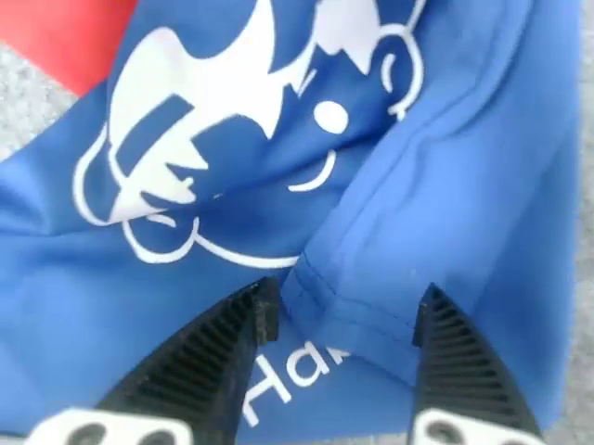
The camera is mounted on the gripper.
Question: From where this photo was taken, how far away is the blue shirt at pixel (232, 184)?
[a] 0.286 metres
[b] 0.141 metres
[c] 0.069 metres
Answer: [b]

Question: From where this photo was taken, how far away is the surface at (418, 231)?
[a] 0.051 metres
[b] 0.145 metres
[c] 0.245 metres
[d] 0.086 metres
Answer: [b]

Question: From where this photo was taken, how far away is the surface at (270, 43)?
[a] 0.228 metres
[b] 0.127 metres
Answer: [b]

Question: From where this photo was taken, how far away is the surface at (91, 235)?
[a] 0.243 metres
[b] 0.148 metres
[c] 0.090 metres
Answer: [b]

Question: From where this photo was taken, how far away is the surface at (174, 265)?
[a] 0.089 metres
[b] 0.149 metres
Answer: [b]

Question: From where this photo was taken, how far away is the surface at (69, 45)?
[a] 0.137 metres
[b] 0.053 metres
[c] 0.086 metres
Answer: [a]

